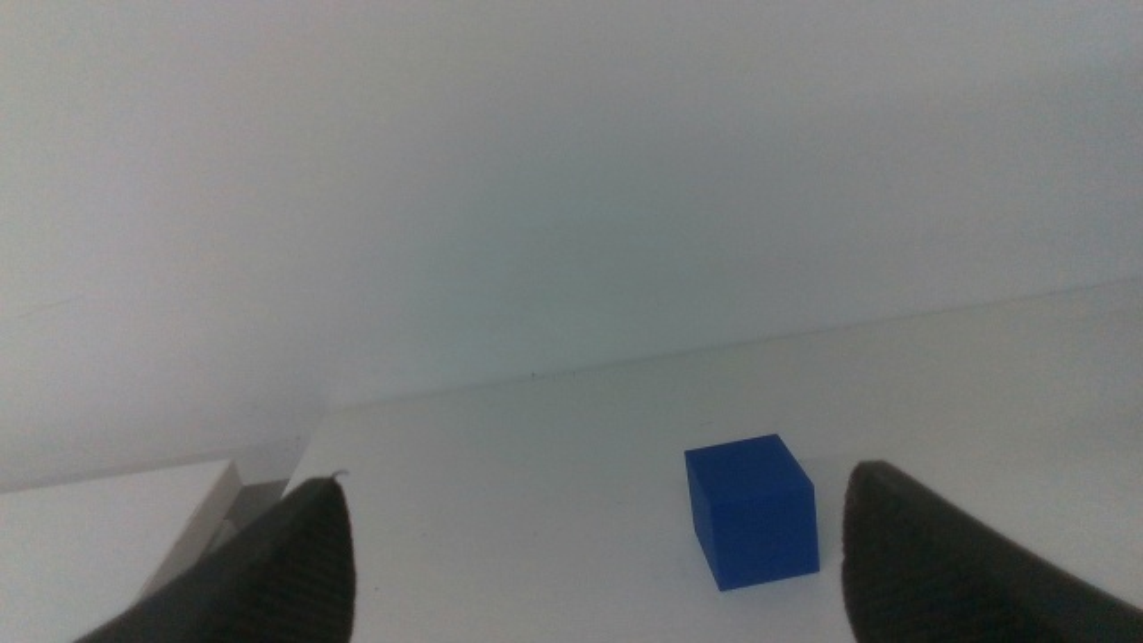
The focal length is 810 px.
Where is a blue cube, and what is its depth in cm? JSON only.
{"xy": [752, 488], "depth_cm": 37.9}
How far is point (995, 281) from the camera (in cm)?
63.8
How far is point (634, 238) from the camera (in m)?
0.61
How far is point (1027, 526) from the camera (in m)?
0.40
